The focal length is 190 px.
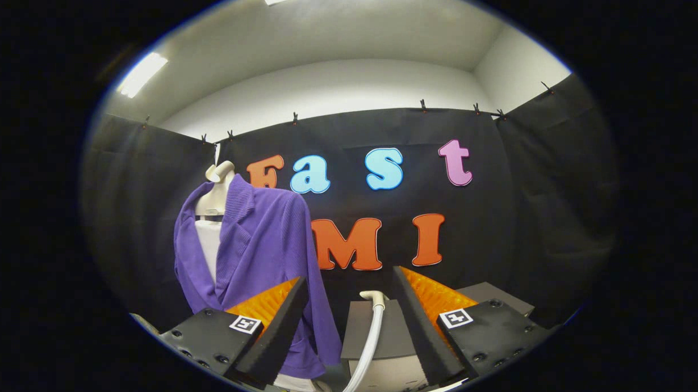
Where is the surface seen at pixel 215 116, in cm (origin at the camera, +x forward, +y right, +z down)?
(179.6, -180.9, -126.4)

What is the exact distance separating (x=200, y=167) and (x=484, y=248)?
6.217ft

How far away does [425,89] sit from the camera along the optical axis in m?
1.458

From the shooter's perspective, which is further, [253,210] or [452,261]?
[452,261]

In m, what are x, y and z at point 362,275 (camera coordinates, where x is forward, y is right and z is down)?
(0.897, 0.071, 0.480)

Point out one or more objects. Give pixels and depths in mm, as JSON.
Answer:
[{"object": "purple knit cardigan", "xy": [262, 246], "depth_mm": 295}, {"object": "grey box", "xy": [385, 333], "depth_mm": 342}, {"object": "cream mannequin bust", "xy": [216, 197], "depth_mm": 353}]

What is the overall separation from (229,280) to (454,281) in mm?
1042

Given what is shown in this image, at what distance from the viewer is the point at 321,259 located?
939mm

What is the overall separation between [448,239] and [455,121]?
797 millimetres

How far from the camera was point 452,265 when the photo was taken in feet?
2.696

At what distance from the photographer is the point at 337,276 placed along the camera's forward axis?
91.6 cm

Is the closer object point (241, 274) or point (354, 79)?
point (241, 274)

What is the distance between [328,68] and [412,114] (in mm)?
1464

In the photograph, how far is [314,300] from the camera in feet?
0.955

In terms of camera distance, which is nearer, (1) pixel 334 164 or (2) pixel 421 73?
(1) pixel 334 164

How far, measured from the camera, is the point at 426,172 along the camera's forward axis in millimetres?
897

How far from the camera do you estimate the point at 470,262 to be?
80.2 cm

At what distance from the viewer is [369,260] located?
901mm
